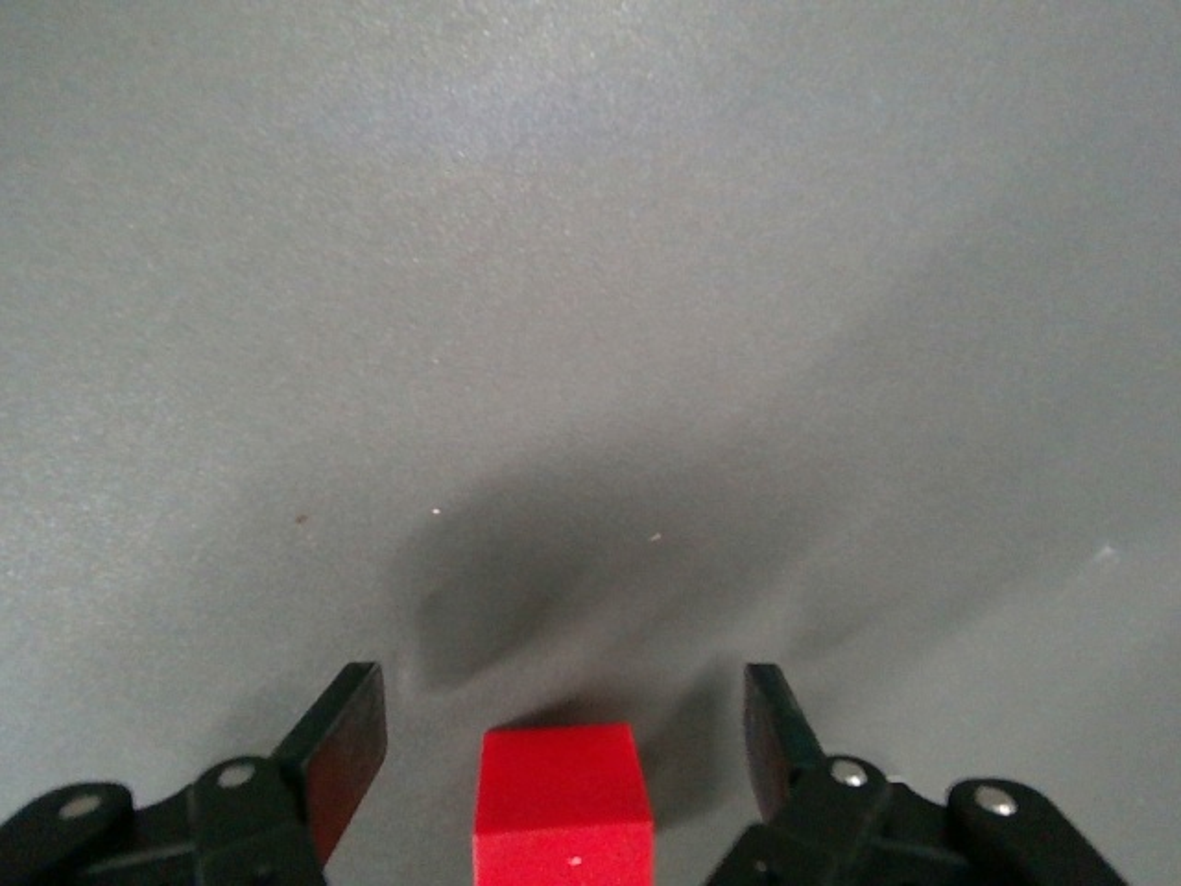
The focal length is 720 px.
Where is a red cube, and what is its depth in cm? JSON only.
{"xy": [567, 803], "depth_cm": 13.4}
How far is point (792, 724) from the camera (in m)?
0.123
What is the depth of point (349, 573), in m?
0.150
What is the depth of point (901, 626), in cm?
16.4
